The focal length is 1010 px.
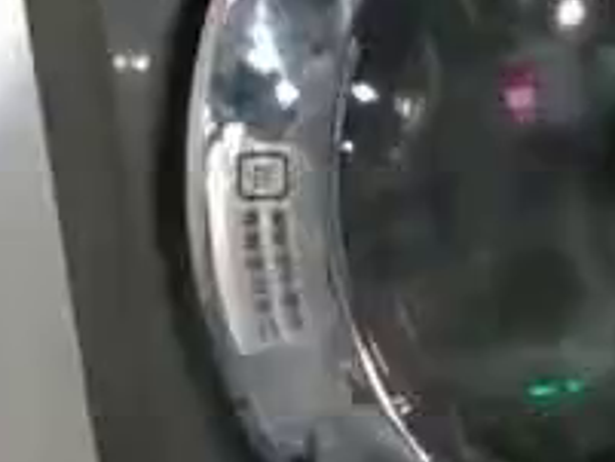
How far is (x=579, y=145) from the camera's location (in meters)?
0.62

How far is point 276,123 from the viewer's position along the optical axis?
0.50 metres

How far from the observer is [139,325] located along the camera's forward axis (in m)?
0.54

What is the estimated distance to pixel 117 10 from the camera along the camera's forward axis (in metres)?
0.53

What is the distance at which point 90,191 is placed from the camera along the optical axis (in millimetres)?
546

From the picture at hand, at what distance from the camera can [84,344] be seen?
1.826 feet

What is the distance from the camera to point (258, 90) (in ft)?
1.64

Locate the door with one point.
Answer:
(601,279)
